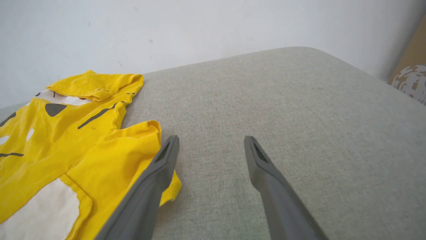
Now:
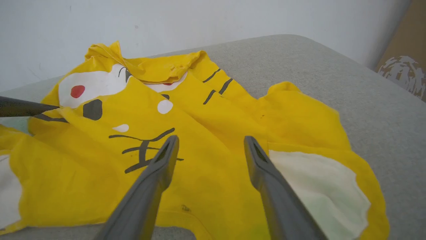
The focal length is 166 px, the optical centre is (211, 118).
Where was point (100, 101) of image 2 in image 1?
moved
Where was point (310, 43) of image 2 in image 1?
[323, 56]
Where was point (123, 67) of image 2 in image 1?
moved
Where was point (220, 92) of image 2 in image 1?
moved
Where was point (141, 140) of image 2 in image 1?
hidden
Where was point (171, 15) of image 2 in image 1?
[184, 30]
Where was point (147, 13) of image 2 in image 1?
[162, 28]
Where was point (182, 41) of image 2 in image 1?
[194, 54]
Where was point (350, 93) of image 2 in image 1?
[367, 110]
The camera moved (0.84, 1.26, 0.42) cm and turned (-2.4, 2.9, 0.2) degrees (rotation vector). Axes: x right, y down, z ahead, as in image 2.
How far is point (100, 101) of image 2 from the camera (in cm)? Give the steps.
Same point in image 1: it moved, so can't triangulate
Depth by eye ≈ 20.7 cm
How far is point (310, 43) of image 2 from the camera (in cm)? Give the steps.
Same point in image 1: (323, 56)
Lens distortion: small
Without the rotation = (323, 56) rotated by (2.4, -2.9, -0.2) degrees = (313, 50)
Parallax in y = 50 - 43 = 7 px, too small to triangulate
Depth by eye ≈ 34.5 cm
